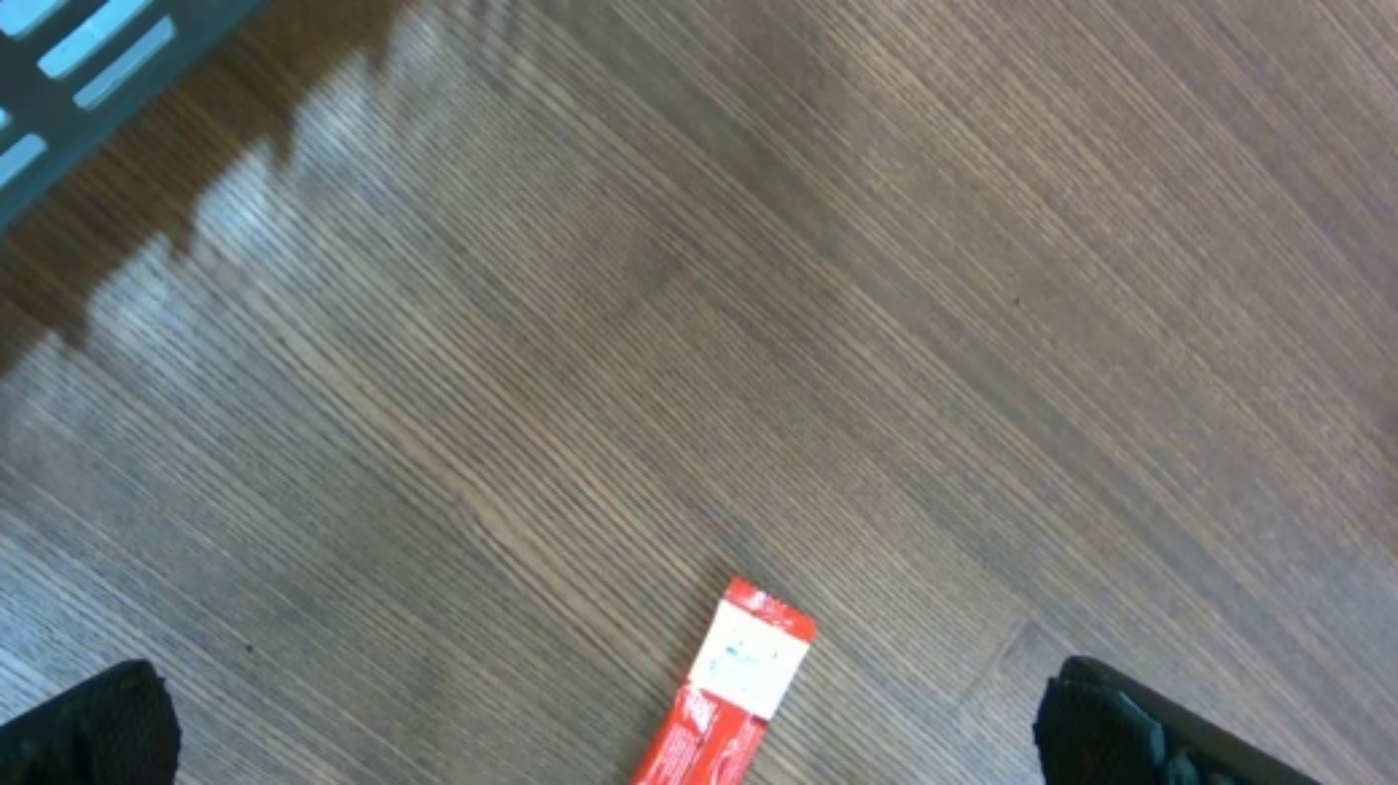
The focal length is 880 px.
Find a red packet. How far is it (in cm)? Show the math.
Location: (756, 643)
Endpoints: (663, 729), (745, 769)
Size in the image = sqrt((745 - 663)^2 + (769 - 729)^2) = 91 px
Real size: about 2.8 cm
Depth = focal length * real size / size in the image = 880 * 2.8 / 91 = 27.1 cm
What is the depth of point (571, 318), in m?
0.257
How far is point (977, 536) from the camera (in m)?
0.283
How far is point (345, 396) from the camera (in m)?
0.242
